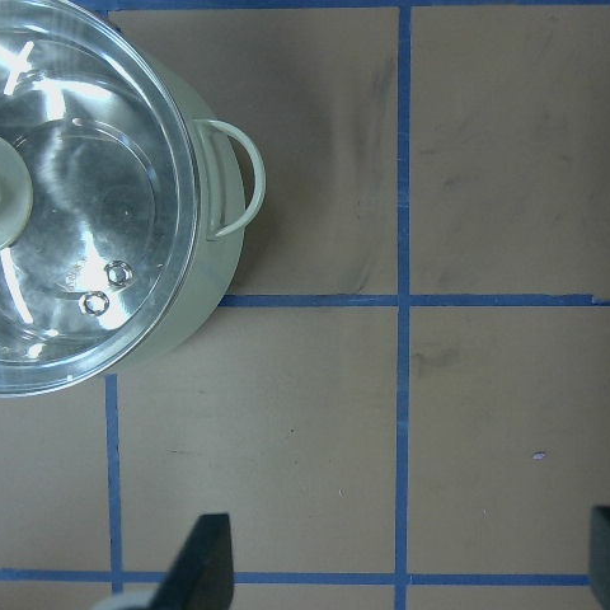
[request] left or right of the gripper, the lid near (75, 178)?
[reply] Left
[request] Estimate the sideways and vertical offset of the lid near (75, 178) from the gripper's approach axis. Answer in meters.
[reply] Left 0.215 m, then up 0.123 m
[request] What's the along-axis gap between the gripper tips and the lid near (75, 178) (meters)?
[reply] Approximately 0.265 m
